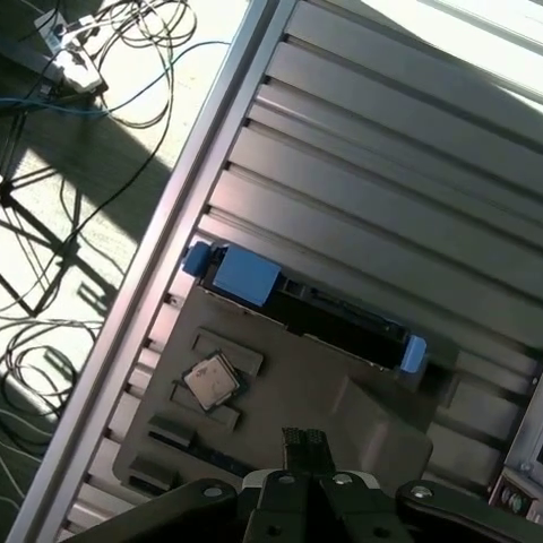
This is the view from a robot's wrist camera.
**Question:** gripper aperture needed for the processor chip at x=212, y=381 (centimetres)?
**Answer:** 3.6

